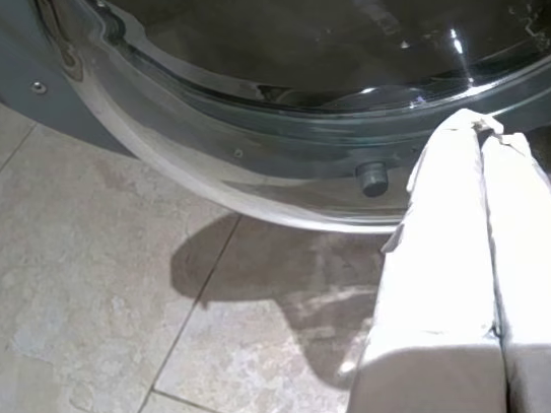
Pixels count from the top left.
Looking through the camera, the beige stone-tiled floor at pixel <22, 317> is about 84.0 centimetres away.
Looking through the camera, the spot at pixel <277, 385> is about 74.9 centimetres away.
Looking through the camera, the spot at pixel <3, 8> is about 35.4 centimetres away.
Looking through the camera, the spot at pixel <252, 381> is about 75.6 centimetres away.
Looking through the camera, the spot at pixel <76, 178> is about 91.9 centimetres away.
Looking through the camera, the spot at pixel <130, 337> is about 80.2 centimetres away.
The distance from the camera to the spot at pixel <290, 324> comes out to 77.8 centimetres.
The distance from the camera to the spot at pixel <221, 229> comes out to 84.9 centimetres.
